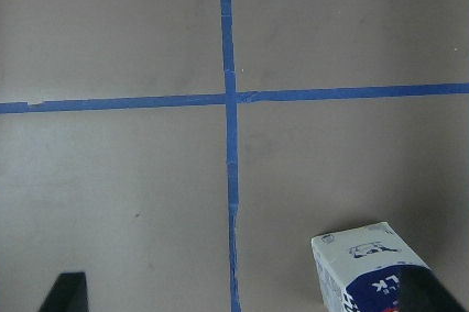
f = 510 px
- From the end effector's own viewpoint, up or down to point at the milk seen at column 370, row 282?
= down
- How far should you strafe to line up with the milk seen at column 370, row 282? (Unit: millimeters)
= right 111
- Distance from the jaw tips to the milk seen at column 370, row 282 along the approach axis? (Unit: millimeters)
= 204
